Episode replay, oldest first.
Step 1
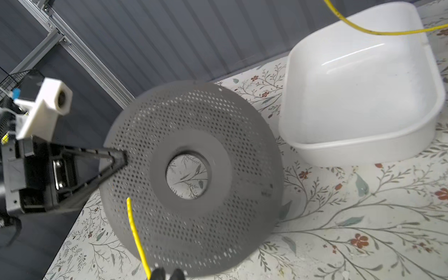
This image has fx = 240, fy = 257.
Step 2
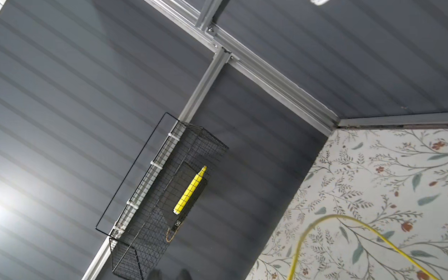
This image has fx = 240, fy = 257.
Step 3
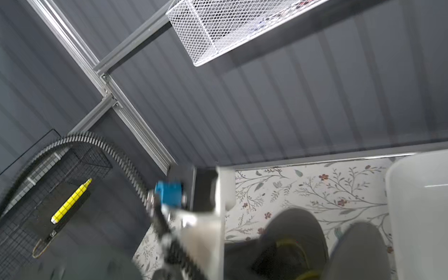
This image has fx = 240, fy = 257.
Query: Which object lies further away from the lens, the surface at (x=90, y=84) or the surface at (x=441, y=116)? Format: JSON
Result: {"estimate": "surface at (x=90, y=84)"}
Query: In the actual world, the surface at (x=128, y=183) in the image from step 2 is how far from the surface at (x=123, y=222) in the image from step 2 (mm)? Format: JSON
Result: {"estimate_mm": 102}
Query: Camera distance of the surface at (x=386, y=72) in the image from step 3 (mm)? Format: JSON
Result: {"estimate_mm": 512}
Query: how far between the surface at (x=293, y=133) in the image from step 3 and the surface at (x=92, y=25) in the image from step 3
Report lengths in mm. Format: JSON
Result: {"estimate_mm": 627}
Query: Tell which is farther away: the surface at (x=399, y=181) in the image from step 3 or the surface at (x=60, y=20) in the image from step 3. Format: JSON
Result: {"estimate": "surface at (x=60, y=20) in the image from step 3"}
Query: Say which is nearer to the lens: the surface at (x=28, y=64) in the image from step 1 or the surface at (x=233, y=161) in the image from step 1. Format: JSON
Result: {"estimate": "surface at (x=233, y=161) in the image from step 1"}
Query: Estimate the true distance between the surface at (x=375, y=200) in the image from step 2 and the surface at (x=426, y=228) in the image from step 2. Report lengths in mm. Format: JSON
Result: {"estimate_mm": 95}
